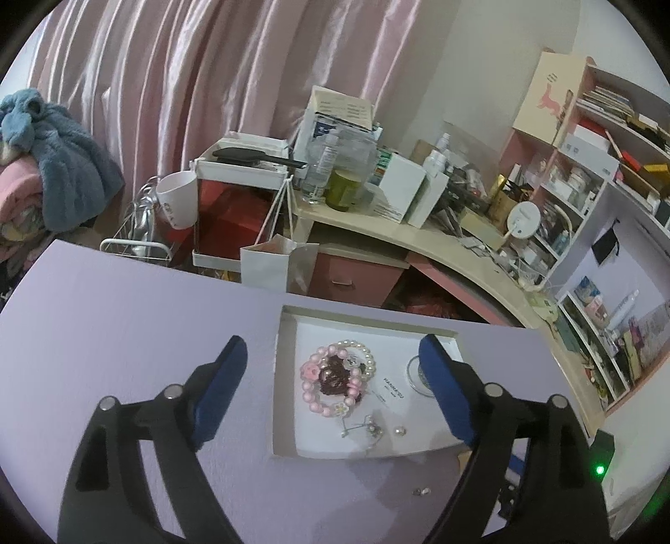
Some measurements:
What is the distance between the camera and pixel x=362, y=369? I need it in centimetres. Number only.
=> 31.0
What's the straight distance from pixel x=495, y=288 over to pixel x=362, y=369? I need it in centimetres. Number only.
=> 60.6
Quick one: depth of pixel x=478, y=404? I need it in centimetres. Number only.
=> 6.8
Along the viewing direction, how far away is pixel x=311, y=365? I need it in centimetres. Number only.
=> 28.3
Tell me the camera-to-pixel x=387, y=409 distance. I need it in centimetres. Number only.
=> 27.7
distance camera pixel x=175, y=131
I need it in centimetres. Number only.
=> 64.5
